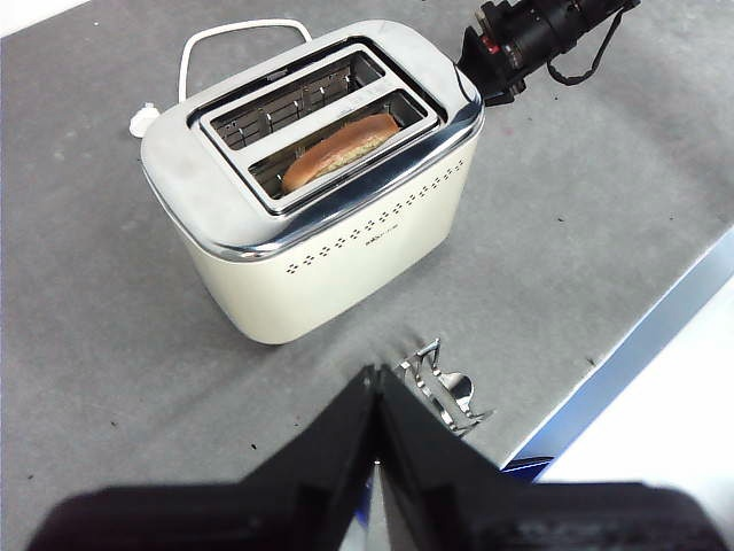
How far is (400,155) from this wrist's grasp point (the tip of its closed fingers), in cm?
26.7

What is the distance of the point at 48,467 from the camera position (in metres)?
0.436

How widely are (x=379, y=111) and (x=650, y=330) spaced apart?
0.345m

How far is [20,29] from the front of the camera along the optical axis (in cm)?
67.1

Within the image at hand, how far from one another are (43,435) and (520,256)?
0.477 m

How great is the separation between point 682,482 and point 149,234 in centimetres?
55.7

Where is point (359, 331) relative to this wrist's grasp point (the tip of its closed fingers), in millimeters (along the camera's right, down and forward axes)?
(-15, 26, 372)

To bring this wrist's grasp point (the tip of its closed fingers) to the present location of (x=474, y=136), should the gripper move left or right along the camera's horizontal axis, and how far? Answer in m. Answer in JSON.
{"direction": "right", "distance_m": 0.076}

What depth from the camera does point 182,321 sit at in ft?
1.647

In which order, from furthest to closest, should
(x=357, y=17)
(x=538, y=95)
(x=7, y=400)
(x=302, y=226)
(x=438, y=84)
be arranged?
1. (x=357, y=17)
2. (x=538, y=95)
3. (x=7, y=400)
4. (x=438, y=84)
5. (x=302, y=226)

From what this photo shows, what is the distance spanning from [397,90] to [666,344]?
35.9cm

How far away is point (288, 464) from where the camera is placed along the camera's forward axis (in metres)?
0.084

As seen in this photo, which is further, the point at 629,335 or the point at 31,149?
the point at 31,149

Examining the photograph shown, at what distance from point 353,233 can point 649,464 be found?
33.2 centimetres

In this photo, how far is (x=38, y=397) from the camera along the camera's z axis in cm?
46.3

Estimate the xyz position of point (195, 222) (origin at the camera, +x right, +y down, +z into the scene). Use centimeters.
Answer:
(-11.8, -3.5, 34.1)

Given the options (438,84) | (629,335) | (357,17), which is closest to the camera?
(438,84)

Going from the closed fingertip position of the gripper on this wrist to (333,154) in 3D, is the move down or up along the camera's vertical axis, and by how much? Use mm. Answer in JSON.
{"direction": "up", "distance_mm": 113}

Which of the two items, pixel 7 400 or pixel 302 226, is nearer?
pixel 302 226

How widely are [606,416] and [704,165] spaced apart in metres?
0.347

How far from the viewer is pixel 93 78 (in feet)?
2.108

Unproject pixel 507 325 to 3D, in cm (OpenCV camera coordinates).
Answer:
(13.0, 4.9, 51.5)

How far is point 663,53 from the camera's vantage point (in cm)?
71.2

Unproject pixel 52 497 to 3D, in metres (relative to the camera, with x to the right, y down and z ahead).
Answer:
(-0.264, 0.181, 0.426)

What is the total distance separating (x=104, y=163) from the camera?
584mm

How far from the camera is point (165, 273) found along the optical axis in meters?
0.525

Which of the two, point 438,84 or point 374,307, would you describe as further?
point 374,307
